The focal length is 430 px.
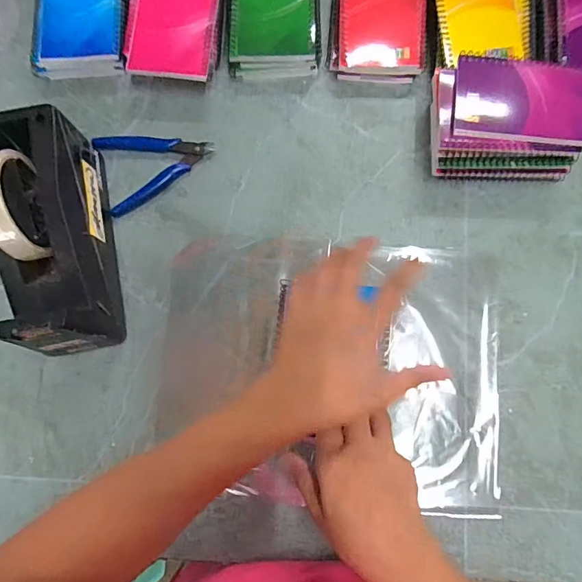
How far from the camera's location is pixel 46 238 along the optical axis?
1.238 ft

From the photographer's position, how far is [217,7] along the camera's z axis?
1.591ft

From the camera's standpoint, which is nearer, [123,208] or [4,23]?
[123,208]

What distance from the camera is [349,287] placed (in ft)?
0.964

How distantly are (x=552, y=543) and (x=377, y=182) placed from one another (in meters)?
0.388

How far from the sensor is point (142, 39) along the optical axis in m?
0.470

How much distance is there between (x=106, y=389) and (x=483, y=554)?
0.390m

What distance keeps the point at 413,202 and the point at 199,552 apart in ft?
1.311

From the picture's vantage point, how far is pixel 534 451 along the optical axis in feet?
1.273

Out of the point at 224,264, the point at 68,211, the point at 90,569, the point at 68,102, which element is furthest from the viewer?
the point at 68,102

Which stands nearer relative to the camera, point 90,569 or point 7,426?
point 90,569

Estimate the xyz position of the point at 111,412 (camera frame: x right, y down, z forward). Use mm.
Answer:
(-174, 120, 428)

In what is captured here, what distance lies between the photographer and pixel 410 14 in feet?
1.540

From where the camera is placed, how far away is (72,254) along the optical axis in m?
0.389

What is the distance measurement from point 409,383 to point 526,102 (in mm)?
294

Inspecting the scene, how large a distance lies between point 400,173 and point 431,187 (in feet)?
0.116

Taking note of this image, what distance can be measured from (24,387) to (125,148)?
0.264 metres

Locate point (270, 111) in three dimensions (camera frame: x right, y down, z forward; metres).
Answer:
(-0.021, -0.194, 0.487)

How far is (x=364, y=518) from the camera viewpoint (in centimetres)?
27.7

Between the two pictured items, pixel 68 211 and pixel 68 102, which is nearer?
pixel 68 211

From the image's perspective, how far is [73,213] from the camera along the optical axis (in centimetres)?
40.0

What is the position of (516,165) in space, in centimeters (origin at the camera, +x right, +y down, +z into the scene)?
(22.0, -12.1, 41.5)

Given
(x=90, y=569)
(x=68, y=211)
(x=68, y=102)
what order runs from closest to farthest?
1. (x=90, y=569)
2. (x=68, y=211)
3. (x=68, y=102)
